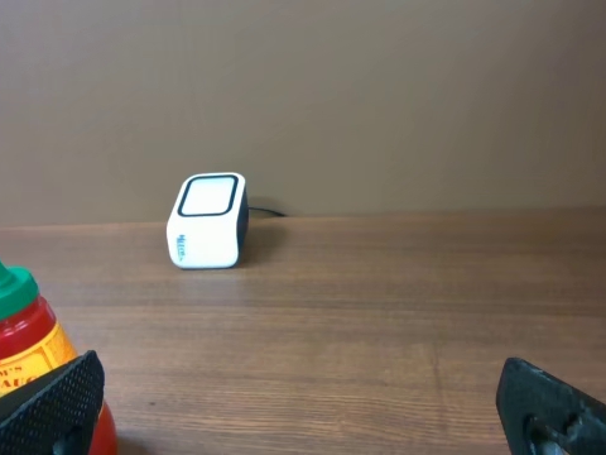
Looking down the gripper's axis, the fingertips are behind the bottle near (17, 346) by 93 mm.
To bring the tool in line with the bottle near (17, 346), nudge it left.
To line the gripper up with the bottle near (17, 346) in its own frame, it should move 148 mm to the left and 74 mm down.
